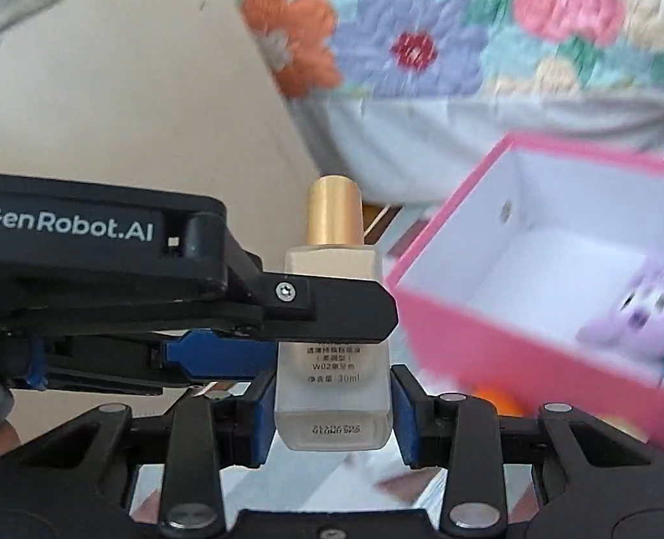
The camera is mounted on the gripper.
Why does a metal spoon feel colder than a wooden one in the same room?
Metal conducts heat away from your hand faster than wood does.

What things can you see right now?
Gripper, gold-capped bottle, pink box, purple plush, floral fabric.

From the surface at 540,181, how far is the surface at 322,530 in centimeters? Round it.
43 cm.

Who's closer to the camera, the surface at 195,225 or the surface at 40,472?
The surface at 40,472.

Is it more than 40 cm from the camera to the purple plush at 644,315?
No.

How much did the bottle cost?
I can't tell its price from the photo.

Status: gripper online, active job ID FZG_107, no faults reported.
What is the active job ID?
The active job ID is FZG_107.

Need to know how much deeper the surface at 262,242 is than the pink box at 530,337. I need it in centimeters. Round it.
26 cm.

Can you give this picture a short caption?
A gripper holds a small gold-capped bottle beside an open pink box.

